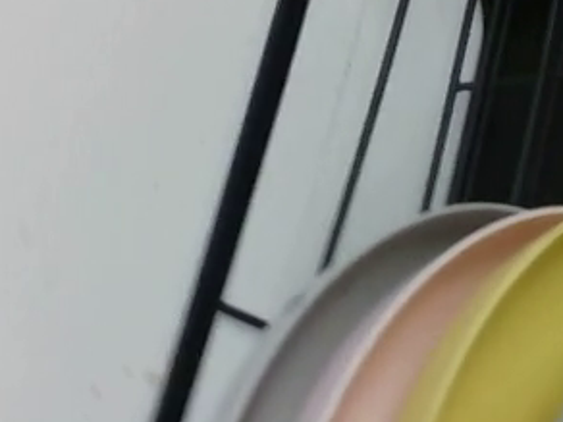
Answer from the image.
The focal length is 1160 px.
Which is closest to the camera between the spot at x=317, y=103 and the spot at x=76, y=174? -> spot at x=76, y=174
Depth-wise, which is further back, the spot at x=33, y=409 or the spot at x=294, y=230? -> spot at x=294, y=230
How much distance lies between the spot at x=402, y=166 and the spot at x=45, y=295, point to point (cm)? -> 15.7
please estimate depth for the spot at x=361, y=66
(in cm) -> 44.2
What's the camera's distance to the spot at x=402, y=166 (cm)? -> 45.3
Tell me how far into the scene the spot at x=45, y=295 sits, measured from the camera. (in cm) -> 35.9
